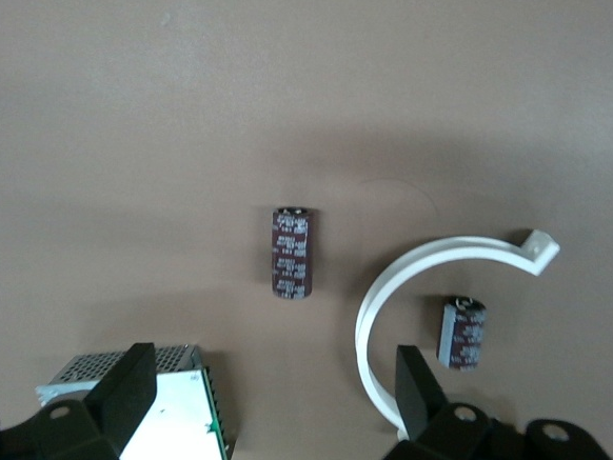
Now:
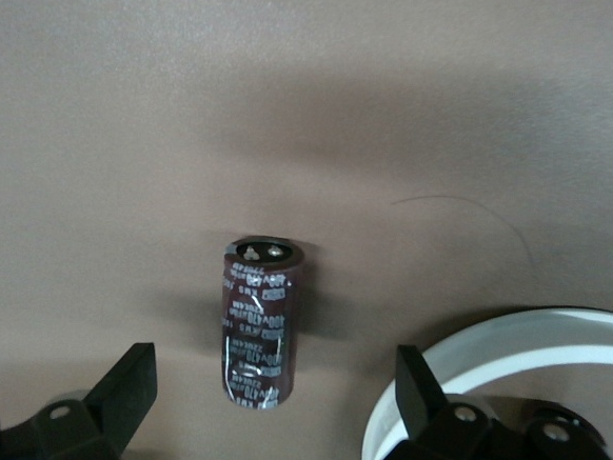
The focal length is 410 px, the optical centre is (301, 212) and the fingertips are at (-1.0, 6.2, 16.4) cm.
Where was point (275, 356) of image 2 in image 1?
[302, 265]
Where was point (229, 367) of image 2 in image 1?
[276, 276]
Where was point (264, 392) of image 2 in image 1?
[297, 287]
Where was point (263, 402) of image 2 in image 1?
[296, 294]
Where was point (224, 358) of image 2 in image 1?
[274, 271]
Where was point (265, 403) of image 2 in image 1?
[298, 295]
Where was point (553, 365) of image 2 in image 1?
[455, 262]
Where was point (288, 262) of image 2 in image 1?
[306, 214]
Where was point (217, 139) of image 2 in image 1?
[264, 155]
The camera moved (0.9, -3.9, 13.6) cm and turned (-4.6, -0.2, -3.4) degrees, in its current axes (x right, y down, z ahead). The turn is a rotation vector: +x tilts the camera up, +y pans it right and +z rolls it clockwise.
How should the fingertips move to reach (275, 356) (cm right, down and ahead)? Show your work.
Same point in image 1: (302, 265)
Lens distortion: small
With the camera's turn undone = (302, 265) rotated by (4.6, 0.2, 3.4) degrees = (301, 232)
Parallax in y = 232 − 356 = -124 px
Pixels from centre = 232 − 212 = 20 px
Depth = (focal length × move down − pixels from centre × move ahead) ÷ parallax = (410 × (-3.9) − 20 × 13.6) ÷ (-124) = (-1599 − 272) ÷ (-124) = -1871 ÷ (-124) = 15.1 cm
Right of the camera = (x − centre x) × depth ÷ focal length = (275 − 301) × 15.1 ÷ 410 = -1.0 cm
Down from the camera = (y − centre y) × depth ÷ focal length = (356 − 212) × 15.1 ÷ 410 = 5.3 cm
Offset = (right, down, depth) − fingertips = (-1.0, 5.3, 15.1) − (-1.0, 6.2, 16.4) = (0.0, -0.9, -1.3) cm
Between the fingers? maybe
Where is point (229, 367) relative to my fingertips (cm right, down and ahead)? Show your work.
Same point in image 1: (276, 276)
Lens distortion: small
With the camera's turn undone = (276, 276) rotated by (4.6, 0.2, 3.4) degrees = (275, 241)
Parallax in y = 241 − 367 = -126 px
Pixels from centre = 241 − 212 = 29 px
Depth = (focal length × move down − pixels from centre × move ahead) ÷ parallax = (410 × (-3.9) − 29 × 13.6) ÷ (-126) = (-1599 − 394.4) ÷ (-126) = -1993.4 ÷ (-126) = 15.8 cm
Right of the camera = (x − centre x) × depth ÷ focal length = (229 − 301) × 15.8 ÷ 410 = -2.8 cm
Down from the camera = (y − centre y) × depth ÷ focal length = (367 − 212) × 15.8 ÷ 410 = 6.0 cm
Offset = (right, down, depth) − fingertips = (-2.8, 6.0, 15.8) − (-1.0, 6.2, 16.4) = (-1.8, -0.2, -0.6) cm
Between the fingers? yes
